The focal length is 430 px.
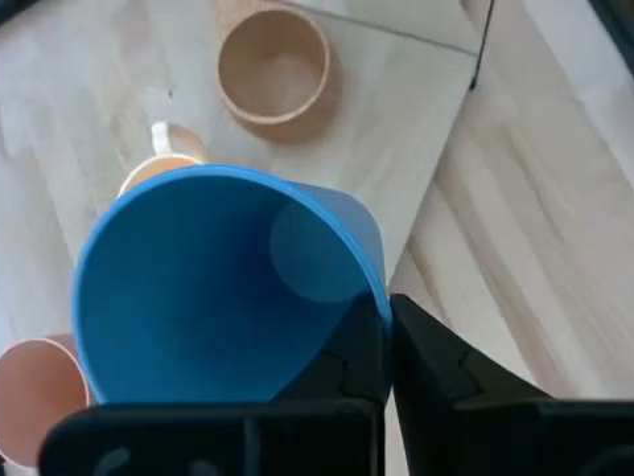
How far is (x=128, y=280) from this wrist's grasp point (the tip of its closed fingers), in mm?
70

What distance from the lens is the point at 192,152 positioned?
0.317 m

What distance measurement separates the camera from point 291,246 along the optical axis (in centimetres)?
18.4

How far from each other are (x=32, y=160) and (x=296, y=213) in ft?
1.483

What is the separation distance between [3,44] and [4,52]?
0.011 m

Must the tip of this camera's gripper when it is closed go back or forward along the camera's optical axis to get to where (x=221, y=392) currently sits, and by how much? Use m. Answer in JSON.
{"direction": "forward", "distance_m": 0.019}

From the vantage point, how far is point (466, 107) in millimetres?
373

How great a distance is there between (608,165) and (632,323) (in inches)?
5.08

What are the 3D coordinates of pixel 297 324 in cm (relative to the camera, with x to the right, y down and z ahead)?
(-0.7, 3.4, 17.1)

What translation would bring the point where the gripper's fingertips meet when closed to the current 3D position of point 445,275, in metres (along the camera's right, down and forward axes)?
(0.095, 0.013, 0.256)

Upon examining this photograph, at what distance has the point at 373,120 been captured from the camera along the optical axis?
351 millimetres

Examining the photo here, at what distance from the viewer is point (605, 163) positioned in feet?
1.108

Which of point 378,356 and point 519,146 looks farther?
point 519,146

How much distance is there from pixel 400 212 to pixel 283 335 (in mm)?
200

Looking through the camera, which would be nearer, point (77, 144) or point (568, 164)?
point (568, 164)

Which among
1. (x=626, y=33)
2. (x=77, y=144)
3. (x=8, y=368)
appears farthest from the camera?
(x=77, y=144)

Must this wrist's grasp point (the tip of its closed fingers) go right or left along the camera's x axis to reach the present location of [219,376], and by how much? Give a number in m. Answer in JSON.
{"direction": "left", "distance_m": 0.047}

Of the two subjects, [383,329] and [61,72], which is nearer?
[383,329]

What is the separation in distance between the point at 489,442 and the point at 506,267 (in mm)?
337

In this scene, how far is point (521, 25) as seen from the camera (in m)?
0.366

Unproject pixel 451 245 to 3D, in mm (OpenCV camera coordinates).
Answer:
(117, 6, 366)

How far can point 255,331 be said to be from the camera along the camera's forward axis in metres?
0.159

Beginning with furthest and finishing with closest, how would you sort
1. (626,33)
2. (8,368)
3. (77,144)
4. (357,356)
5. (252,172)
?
(77,144)
(626,33)
(8,368)
(252,172)
(357,356)

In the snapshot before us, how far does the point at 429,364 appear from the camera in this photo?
2.66 inches

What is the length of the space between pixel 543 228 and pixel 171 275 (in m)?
0.317

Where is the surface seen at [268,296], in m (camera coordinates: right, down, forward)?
(-0.019, 0.024, 0.176)

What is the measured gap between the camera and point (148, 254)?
0.406ft
